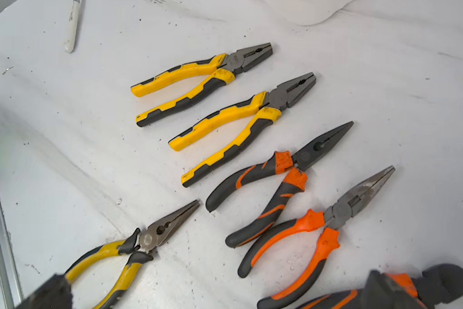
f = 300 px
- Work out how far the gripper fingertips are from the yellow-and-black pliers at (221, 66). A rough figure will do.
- From the end effector fingertips to the yellow-and-black pliers at (221, 66) it is 283 millimeters.
